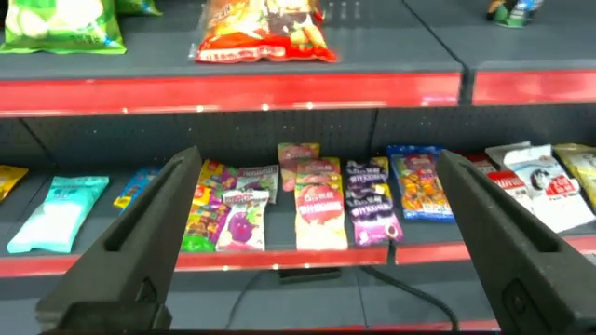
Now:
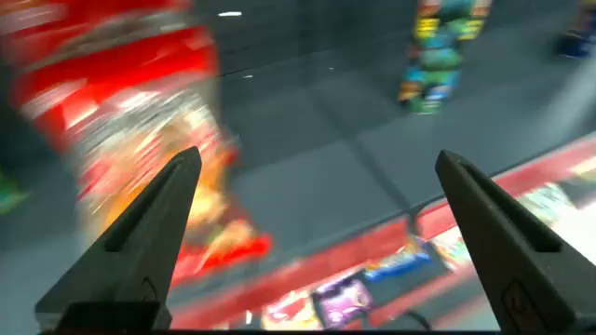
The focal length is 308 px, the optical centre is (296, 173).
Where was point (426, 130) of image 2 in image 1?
[503, 36]
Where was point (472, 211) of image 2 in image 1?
on the gripper
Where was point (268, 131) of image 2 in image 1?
[356, 15]
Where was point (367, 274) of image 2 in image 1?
[405, 213]
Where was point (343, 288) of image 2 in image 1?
[377, 217]
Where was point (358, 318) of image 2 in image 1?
[385, 246]
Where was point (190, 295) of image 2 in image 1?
[265, 68]
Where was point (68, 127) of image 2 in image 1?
out of view
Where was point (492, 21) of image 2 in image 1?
out of view
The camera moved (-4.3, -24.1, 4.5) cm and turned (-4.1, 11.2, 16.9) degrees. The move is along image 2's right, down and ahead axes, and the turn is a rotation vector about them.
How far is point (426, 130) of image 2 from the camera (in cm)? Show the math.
Same point in image 1: (503, 36)
Lens distortion: small
Without the rotation = (503, 36) rotated by (4.1, -11.2, -16.9) degrees = (384, -21)
Parallax in y = -21 - 130 = -151 px
Pixels from centre = -21 - 173 = -194 px
Depth = (focal length * move down - pixels from centre * move ahead) / parallax = (308 * (-24.1) - (-194) * 4.5) / (-151) = (-7422.8 - (-873)) / (-151) = -6549.8 / (-151) = 43.4 cm
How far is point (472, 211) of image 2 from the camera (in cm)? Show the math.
Same point in image 1: it moves with the camera, so can't triangulate
Estimated depth: about 10.3 cm
